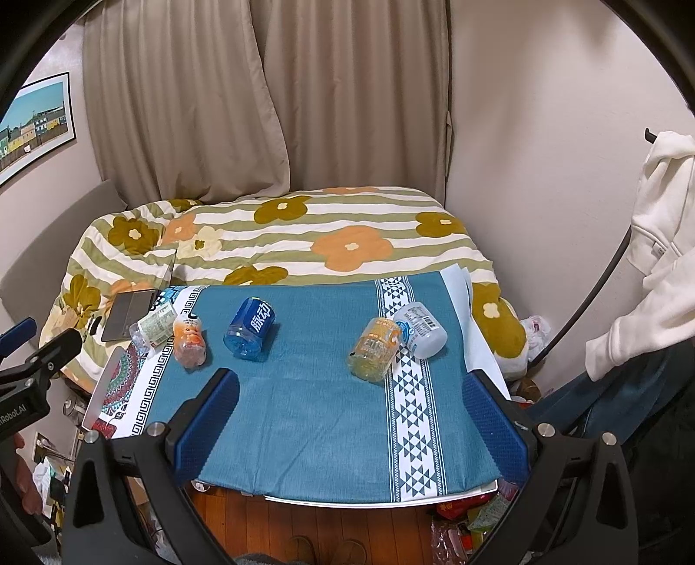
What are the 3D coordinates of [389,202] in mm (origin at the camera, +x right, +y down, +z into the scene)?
(196, -452, 1219)

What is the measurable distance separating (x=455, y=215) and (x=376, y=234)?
622 millimetres

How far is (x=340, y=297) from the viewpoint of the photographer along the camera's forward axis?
0.518 m

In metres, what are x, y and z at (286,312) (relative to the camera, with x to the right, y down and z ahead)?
(-0.116, 0.030, 0.491)

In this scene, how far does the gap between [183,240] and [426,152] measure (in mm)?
1408

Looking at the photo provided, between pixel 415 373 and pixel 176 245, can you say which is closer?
pixel 415 373

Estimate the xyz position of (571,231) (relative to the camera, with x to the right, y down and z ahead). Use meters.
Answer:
(0.659, -0.191, 0.567)

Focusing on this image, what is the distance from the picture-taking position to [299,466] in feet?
0.945

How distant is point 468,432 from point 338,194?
1228mm

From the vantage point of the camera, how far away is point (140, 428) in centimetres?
30.1

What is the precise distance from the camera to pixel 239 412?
1.130 ft

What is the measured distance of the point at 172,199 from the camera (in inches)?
53.60

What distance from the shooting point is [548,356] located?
703 mm

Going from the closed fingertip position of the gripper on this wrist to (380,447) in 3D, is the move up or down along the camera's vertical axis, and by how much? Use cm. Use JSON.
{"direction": "down", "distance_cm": 16.0}

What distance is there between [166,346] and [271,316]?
0.784 ft

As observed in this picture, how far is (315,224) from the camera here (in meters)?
1.081

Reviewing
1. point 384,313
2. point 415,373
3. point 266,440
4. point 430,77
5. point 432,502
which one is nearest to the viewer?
point 432,502

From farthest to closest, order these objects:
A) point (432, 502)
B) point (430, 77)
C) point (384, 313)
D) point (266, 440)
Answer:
point (430, 77)
point (384, 313)
point (266, 440)
point (432, 502)

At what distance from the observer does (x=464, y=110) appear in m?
1.002

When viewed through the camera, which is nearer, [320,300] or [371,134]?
[320,300]

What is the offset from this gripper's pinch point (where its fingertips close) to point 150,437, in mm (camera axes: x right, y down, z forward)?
(-64, 8, -72)

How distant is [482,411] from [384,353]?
0.270m

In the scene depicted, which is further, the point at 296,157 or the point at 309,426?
the point at 296,157

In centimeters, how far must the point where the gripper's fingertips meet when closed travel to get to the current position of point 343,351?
29.9

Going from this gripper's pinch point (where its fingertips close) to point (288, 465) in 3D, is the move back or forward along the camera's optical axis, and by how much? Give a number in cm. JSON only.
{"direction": "forward", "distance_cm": 15.9}

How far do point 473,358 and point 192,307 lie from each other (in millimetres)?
545

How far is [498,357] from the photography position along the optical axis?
568mm
